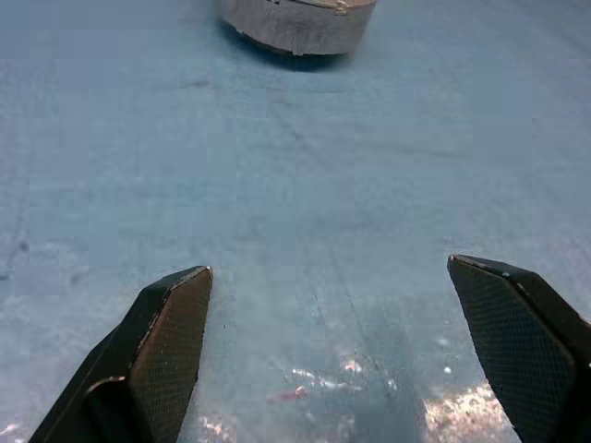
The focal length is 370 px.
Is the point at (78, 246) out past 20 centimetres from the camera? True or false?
false

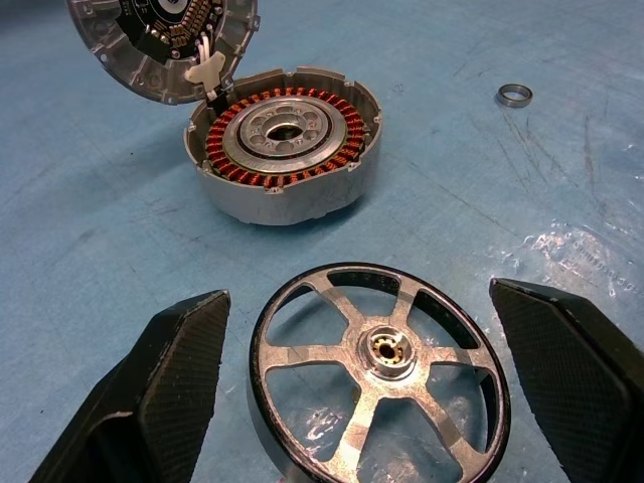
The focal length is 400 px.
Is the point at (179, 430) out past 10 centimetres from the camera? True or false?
false

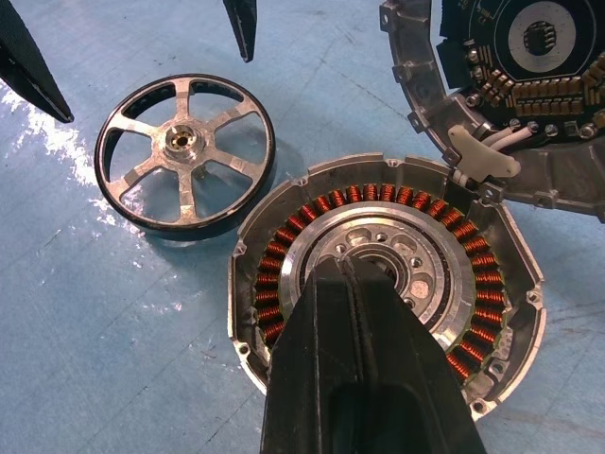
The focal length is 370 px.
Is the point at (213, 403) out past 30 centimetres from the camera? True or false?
false

